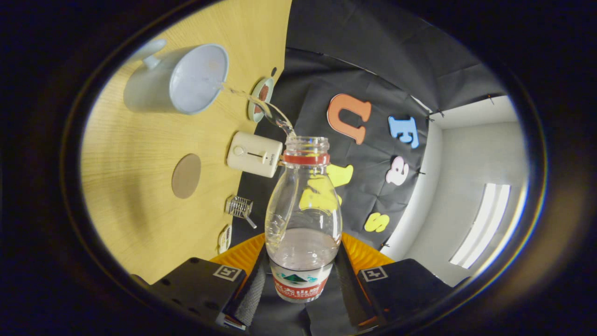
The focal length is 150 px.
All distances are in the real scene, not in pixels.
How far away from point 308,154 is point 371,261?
0.309 ft

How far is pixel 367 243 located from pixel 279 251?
138.4cm

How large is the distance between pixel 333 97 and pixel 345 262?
93.0cm

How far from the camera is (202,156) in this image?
26.2 centimetres

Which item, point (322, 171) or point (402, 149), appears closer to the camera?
point (322, 171)

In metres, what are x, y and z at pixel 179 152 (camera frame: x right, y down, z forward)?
(-0.188, -0.037, 0.175)

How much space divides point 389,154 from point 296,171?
111.2cm

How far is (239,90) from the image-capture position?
0.995 ft

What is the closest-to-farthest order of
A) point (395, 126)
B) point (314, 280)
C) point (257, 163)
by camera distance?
point (314, 280) < point (257, 163) < point (395, 126)

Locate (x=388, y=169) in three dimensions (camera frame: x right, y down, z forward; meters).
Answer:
(0.646, -0.033, 1.021)

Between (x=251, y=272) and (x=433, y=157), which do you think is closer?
(x=251, y=272)

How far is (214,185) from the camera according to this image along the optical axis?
14.31 inches

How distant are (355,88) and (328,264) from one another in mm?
1054

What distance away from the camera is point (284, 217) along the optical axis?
0.095 metres

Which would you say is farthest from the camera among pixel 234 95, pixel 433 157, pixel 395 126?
pixel 433 157

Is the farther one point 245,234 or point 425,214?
point 425,214

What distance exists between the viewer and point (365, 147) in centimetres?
92.2

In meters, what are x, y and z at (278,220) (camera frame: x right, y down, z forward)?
(-0.016, 0.035, 0.096)

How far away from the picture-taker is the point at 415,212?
1.311 meters

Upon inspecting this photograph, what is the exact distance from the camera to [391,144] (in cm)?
97.7

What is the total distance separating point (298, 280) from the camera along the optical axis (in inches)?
3.67

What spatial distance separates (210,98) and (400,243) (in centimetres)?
206.5

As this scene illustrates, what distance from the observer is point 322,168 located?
0.331 feet
